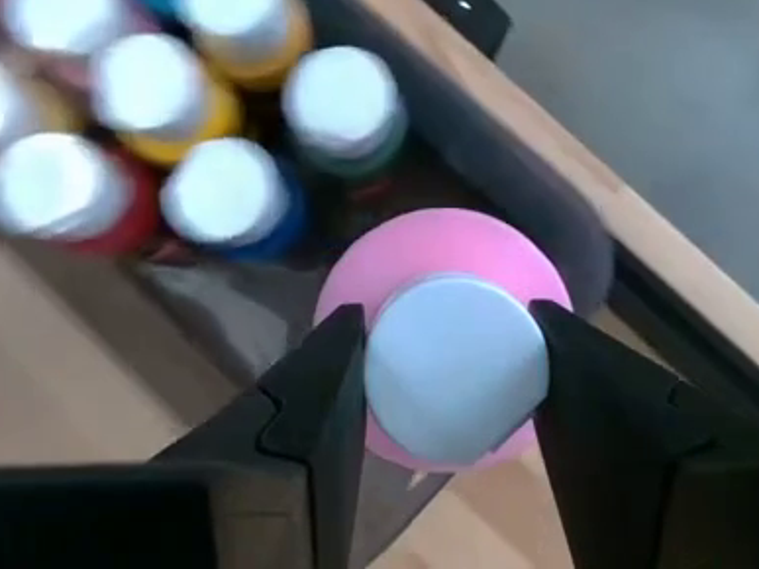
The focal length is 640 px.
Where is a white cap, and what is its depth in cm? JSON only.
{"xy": [455, 365], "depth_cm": 9.1}
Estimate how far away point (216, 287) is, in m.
0.266
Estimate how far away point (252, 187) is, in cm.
16.6
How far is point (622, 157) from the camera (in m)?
1.139
